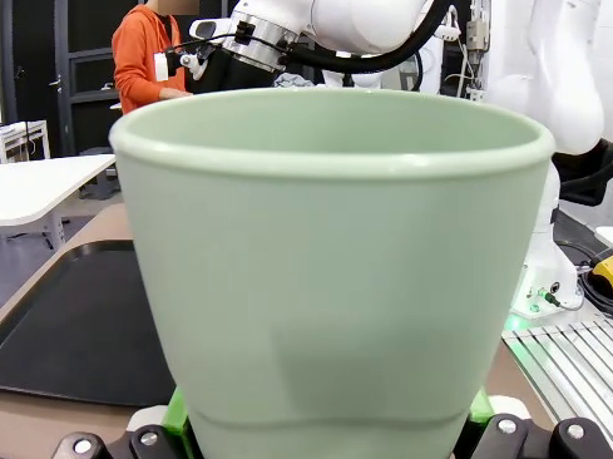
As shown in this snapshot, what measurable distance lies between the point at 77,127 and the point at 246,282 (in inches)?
200.44

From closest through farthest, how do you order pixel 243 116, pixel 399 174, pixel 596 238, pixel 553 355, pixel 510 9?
pixel 399 174 < pixel 243 116 < pixel 553 355 < pixel 596 238 < pixel 510 9

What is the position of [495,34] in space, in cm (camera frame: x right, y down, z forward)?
(180.8, -189.8, 385.2)

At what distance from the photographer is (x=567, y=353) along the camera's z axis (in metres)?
0.62

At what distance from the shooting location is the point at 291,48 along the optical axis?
1.633 feet

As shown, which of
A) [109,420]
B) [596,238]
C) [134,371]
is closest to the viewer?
[109,420]

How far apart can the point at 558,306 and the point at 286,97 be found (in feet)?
2.33

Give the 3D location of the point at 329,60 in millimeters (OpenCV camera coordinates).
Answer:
(24, -191, 490)

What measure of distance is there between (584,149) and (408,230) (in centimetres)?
65.8

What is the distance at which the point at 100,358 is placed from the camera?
40.0 centimetres

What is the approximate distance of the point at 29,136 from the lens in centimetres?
350.9

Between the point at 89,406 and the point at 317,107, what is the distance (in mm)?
344

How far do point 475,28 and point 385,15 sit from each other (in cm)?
419.6

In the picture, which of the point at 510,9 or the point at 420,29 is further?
the point at 510,9

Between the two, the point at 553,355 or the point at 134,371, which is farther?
the point at 553,355

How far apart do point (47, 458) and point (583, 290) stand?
34.49 inches

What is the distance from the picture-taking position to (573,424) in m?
0.09

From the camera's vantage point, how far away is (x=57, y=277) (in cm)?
55.5

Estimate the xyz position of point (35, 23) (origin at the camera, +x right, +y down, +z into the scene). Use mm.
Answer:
(-2867, -2168, 3841)

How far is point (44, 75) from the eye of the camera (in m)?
4.08

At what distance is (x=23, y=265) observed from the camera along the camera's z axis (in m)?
2.59

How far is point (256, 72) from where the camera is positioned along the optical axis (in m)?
0.51

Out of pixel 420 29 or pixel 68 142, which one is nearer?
pixel 420 29
